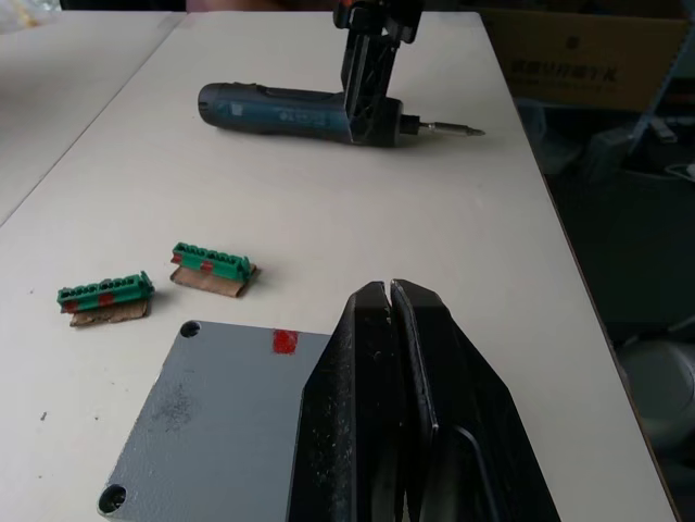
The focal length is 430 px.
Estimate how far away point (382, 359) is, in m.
0.07
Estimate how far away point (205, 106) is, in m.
0.35
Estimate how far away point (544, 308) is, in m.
0.24
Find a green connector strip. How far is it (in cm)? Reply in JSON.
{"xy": [136, 287], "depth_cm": 24.0}
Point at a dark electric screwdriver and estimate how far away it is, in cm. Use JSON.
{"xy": [247, 108], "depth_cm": 34.0}
